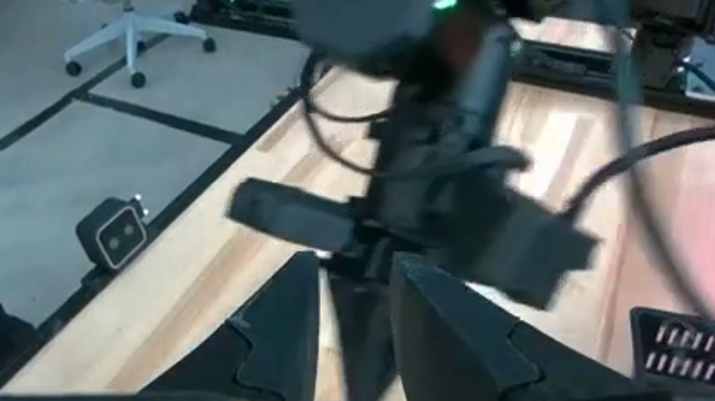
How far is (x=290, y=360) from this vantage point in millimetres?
66

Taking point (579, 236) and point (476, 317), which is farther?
point (579, 236)

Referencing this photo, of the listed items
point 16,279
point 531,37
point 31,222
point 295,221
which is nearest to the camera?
point 295,221

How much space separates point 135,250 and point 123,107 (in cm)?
207.0

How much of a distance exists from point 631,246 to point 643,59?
0.795 feet

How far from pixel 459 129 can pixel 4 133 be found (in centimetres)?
250.0

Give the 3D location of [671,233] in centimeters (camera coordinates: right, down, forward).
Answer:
(26.3, 2.7, 49.6)

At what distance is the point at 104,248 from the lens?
45.2 centimetres

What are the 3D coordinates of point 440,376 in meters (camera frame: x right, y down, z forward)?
(0.011, 0.024, 0.080)

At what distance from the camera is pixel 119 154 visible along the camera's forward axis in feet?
6.822

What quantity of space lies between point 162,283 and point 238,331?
0.429m

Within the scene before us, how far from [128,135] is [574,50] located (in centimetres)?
188.5

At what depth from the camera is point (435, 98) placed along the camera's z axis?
10.28 inches

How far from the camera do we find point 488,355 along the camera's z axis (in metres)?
0.069

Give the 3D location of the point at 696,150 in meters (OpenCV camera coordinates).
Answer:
(0.331, -0.049, 0.576)

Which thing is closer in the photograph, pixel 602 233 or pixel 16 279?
pixel 602 233

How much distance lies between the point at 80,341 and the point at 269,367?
1.406 ft

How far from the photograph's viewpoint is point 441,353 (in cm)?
7.9

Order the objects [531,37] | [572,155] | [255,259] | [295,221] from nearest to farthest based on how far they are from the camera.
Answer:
[295,221] < [255,259] < [572,155] < [531,37]

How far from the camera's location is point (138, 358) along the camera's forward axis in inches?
16.36

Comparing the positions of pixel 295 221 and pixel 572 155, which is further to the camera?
pixel 572 155

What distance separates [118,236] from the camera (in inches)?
18.22

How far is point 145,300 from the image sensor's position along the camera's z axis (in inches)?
17.96
